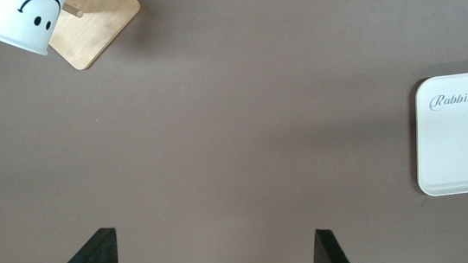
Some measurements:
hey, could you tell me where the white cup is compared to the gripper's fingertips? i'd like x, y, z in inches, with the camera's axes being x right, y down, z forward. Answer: -7.4, -6.5, 5.4
